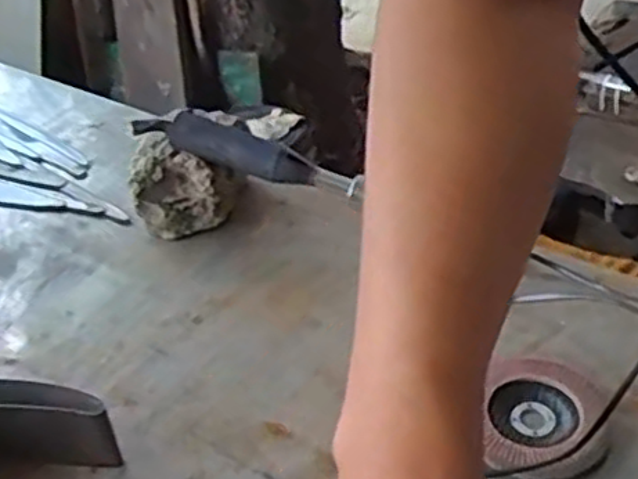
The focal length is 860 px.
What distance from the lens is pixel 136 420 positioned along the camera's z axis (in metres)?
0.586

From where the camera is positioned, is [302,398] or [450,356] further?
[302,398]

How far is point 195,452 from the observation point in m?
0.561

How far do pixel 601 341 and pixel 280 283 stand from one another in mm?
247

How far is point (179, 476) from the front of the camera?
1.804 feet

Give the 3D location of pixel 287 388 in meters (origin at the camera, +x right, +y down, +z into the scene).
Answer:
(-0.022, 0.104, 0.602)

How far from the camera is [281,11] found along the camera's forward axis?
5.732 feet

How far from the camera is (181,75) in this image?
166.3cm

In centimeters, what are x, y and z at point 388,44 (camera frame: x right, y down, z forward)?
(3.0, -8.5, 37.7)

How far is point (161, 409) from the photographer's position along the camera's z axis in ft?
1.947

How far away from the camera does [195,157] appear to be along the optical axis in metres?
0.721

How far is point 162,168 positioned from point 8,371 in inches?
8.13

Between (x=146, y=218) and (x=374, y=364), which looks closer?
(x=374, y=364)

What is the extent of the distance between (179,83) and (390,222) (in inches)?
54.06

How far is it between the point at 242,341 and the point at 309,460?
12.4 cm

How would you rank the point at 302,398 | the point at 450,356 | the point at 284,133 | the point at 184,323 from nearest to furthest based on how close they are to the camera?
the point at 450,356
the point at 302,398
the point at 184,323
the point at 284,133

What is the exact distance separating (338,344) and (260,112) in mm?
1158

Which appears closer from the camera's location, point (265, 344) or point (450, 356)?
point (450, 356)

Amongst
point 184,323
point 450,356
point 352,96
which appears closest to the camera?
point 450,356

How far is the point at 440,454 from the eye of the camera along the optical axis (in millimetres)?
316

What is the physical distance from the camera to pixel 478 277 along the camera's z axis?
0.346m

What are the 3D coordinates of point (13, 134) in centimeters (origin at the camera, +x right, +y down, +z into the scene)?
(-31.5, -10.8, 88.5)

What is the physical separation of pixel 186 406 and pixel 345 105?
144.7 cm
